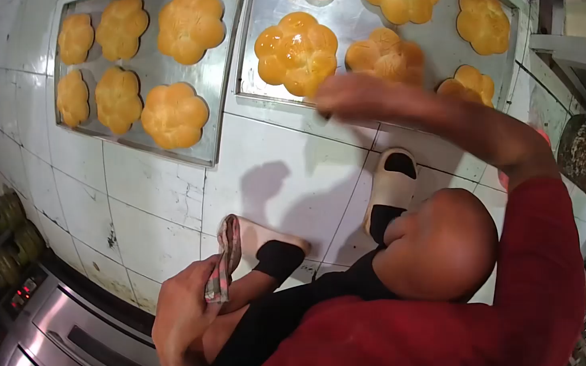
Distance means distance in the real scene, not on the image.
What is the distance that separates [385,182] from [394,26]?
37.5 cm

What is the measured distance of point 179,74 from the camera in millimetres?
526

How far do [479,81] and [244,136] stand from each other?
0.619 metres

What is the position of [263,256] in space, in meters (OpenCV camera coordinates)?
(-0.079, 0.200, 0.648)

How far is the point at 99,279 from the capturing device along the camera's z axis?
103.9 cm

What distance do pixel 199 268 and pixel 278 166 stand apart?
375mm

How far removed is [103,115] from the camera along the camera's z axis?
52.7 centimetres

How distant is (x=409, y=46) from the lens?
427 mm

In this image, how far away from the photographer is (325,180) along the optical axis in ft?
2.094

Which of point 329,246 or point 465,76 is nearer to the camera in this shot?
point 465,76

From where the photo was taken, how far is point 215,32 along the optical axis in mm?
451

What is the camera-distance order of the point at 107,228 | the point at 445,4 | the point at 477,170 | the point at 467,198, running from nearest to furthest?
the point at 467,198, the point at 445,4, the point at 477,170, the point at 107,228

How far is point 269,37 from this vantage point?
446 millimetres

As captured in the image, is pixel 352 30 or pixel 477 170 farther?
pixel 477 170

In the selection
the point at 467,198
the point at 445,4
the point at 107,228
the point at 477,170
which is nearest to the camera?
the point at 467,198

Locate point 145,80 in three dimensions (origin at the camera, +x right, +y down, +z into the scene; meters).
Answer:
(-0.400, -0.264, 0.533)

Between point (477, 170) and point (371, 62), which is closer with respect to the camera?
point (371, 62)

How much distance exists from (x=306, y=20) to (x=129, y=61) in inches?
19.54

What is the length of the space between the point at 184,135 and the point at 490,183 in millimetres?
912

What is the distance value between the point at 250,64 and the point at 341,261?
642 millimetres

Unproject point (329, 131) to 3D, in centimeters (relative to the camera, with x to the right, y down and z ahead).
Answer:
(8.6, -12.1, 57.1)

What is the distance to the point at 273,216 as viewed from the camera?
27.43 inches

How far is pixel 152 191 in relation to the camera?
2.253ft
